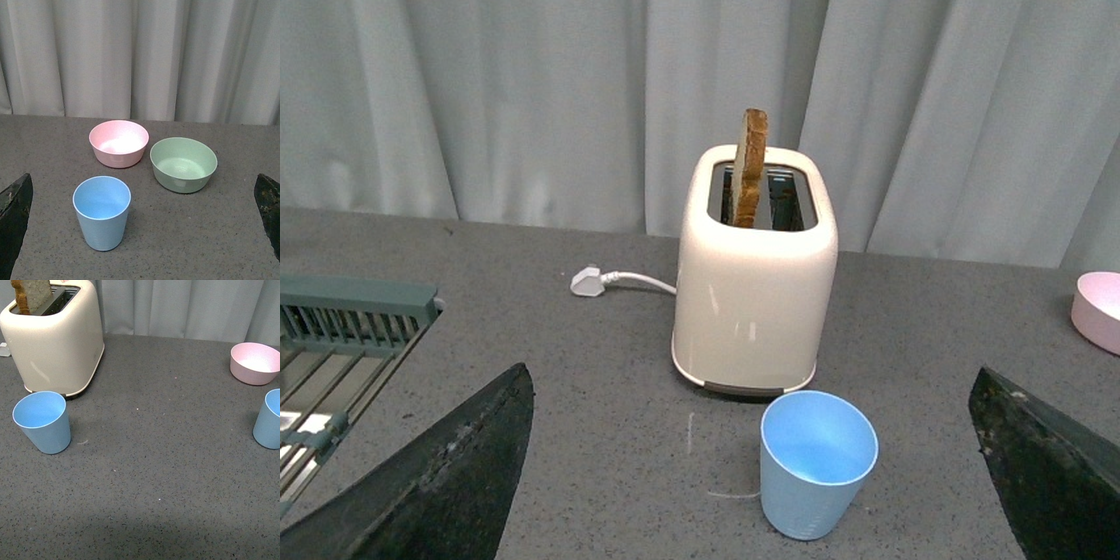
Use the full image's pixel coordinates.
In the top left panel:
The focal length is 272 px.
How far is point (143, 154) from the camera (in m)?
0.57
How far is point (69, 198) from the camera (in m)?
0.47
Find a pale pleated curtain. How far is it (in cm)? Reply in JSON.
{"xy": [101, 28], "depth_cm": 56.7}
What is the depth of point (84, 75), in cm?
64.4
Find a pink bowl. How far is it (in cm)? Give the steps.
Position in the image: (118, 143)
Endpoints: (91, 144), (145, 144)
Size in the image = 145 - 91 = 54 px
True size ~ 11.3 cm
Distance from the camera = focal length * true size / size in the image = 272 * 11.3 / 54 = 56.9 cm
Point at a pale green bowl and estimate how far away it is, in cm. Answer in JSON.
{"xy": [183, 162], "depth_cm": 54.0}
